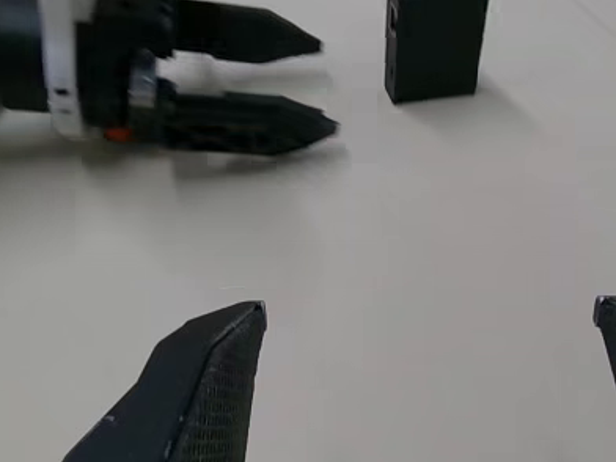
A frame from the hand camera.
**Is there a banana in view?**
No, there is no banana in view.

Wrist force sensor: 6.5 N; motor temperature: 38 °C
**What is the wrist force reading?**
6.5 N

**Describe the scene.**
A pale, smooth surface fills most of the view. A dark box-like object stands near the top, and another black gripper with two pointed fingers reaches in from the upper left. The dark fingertips of the camera's own gripper show at the lower left and right edge.

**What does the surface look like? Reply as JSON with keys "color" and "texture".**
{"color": "off-white", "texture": "smooth"}

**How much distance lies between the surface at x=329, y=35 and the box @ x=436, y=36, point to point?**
8.9 centimetres

